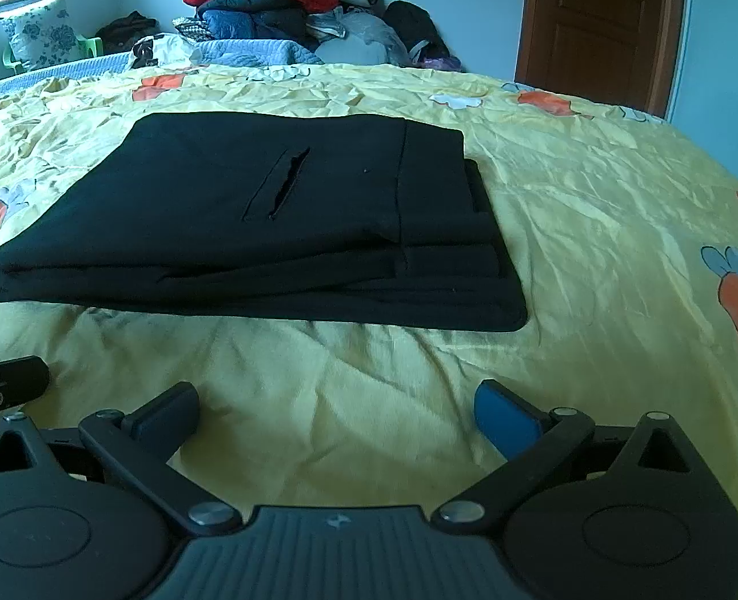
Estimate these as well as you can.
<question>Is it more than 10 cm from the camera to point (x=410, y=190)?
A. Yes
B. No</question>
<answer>A</answer>
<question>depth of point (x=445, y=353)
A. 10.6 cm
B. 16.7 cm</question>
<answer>B</answer>
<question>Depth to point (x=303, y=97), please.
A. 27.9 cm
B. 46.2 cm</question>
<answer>B</answer>
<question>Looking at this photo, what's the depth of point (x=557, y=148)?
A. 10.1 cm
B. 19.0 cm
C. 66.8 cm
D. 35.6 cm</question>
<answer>D</answer>
